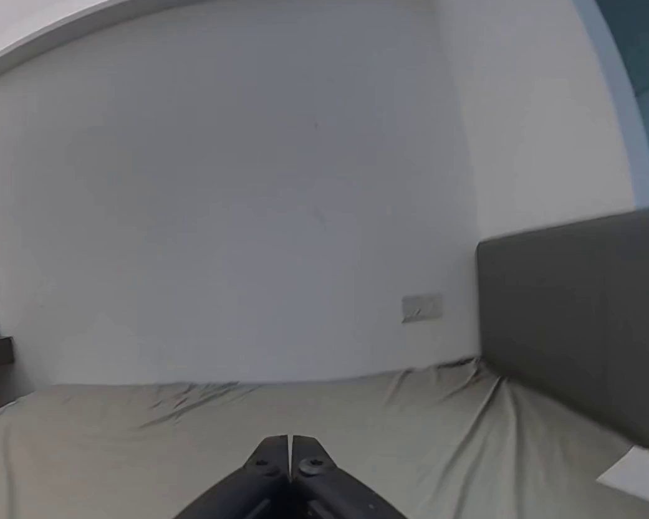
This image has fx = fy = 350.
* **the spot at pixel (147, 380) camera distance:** 134 cm
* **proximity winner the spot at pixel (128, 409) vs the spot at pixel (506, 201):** the spot at pixel (128, 409)
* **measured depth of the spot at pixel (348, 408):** 105 cm
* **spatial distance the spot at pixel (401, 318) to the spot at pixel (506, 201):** 62 cm
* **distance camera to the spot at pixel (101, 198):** 138 cm
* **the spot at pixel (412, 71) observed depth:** 147 cm
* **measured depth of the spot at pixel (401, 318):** 141 cm
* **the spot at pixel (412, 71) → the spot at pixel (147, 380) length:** 183 cm
